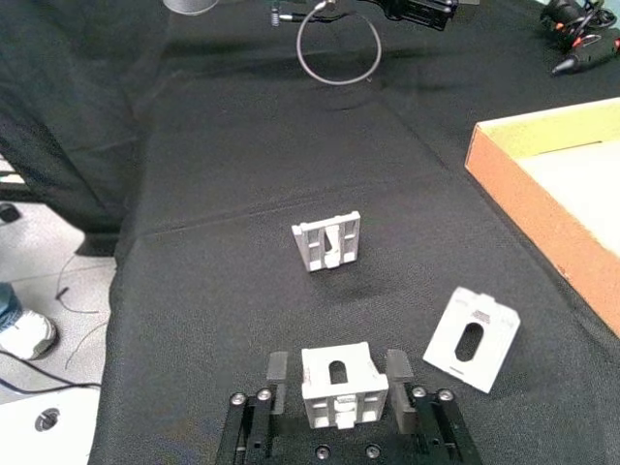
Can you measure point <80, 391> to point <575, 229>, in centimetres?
The distance from point <80, 391> to point <575, 229> is 77.1 cm.

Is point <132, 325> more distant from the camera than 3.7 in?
yes

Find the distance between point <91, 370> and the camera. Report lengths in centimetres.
The camera sees point <91, 370> at a depth of 97.1 cm.

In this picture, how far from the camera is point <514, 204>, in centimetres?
In camera coordinates, point <514, 204> has a depth of 26.7 cm.

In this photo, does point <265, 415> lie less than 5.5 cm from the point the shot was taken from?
no

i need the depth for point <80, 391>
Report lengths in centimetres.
Point <80, 391> sits 66.9 cm from the camera.

